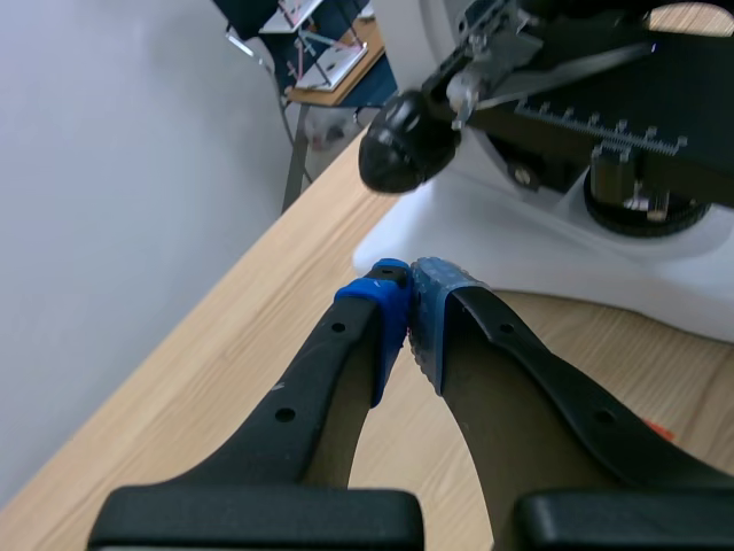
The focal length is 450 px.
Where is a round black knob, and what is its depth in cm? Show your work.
Pixel: (407, 142)
Edge pixels: (374, 119), (430, 178)
Size in the image = sqrt((430 - 374)^2 + (178 - 119)^2) = 81 px
True size: about 4.9 cm
Distance from the camera = focal length * true size / size in the image = 450 * 4.9 / 81 = 27.2 cm
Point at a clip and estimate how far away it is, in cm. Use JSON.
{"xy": [580, 69], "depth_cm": 17.2}
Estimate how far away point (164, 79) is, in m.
1.241
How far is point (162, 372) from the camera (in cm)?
46.1
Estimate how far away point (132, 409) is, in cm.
45.1
